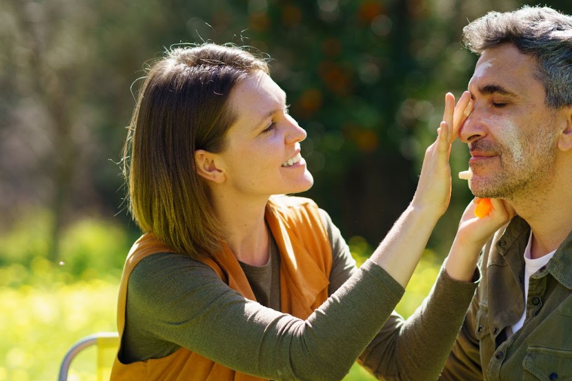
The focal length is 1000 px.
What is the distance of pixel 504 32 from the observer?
2.60m

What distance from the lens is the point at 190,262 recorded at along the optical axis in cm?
265

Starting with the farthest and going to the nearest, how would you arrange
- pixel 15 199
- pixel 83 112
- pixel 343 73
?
pixel 15 199
pixel 83 112
pixel 343 73

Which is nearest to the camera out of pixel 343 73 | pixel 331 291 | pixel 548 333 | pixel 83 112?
pixel 548 333

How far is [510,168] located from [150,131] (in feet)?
3.20

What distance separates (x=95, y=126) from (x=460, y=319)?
13.1 m

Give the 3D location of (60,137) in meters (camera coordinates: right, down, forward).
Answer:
(-2.97, -0.69, 13.30)

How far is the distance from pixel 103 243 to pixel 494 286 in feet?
34.7

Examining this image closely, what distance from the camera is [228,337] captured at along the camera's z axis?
2477 millimetres

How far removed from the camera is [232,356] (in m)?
2.47

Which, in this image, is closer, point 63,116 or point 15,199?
point 63,116

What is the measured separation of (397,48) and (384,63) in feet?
1.06

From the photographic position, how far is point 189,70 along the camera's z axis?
2767 millimetres

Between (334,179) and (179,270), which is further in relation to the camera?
(334,179)

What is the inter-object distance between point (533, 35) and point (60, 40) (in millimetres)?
12702

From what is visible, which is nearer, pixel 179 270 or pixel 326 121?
pixel 179 270

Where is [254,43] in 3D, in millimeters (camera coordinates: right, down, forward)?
(-391, -1827, 12597)

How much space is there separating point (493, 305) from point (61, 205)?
11205 millimetres

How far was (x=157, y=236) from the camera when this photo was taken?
9.00 ft

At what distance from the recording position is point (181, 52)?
2838 millimetres

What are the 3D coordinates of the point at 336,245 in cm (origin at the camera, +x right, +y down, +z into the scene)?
(16, 17, 309)

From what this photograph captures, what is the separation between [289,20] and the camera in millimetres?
12767

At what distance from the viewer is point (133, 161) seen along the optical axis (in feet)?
9.13
